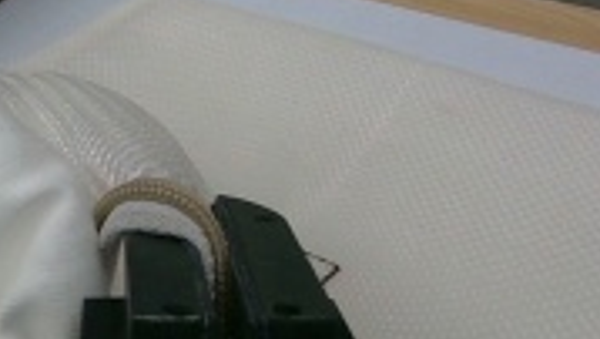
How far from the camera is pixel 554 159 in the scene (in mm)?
306

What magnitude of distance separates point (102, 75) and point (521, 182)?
0.581 feet

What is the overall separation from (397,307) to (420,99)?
0.118m

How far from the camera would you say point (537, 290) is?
0.251 m

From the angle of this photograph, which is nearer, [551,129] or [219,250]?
[219,250]

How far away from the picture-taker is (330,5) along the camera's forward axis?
1.297 ft

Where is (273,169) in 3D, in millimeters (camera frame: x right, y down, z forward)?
(-11, 0, 284)

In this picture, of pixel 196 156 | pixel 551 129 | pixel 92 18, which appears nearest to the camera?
pixel 196 156

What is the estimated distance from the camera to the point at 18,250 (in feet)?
0.365

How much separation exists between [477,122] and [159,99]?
5.16 inches

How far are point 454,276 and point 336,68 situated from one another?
0.126 meters

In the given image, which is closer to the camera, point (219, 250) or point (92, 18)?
point (219, 250)

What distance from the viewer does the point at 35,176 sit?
121 millimetres

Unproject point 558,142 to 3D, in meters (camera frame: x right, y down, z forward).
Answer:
(0.097, -0.010, 0.314)

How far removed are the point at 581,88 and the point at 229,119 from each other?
15.4cm

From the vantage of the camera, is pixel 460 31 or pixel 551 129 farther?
pixel 460 31

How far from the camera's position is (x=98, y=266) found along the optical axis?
10.9 cm

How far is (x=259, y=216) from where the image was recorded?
11.0cm

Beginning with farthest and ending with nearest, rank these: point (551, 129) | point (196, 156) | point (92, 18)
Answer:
point (92, 18), point (551, 129), point (196, 156)

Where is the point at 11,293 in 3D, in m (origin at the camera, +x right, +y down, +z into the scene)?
(-0.044, 0.019, 0.105)

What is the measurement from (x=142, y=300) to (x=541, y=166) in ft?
0.813

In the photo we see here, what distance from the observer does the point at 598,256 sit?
266mm

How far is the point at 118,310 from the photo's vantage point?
0.277ft
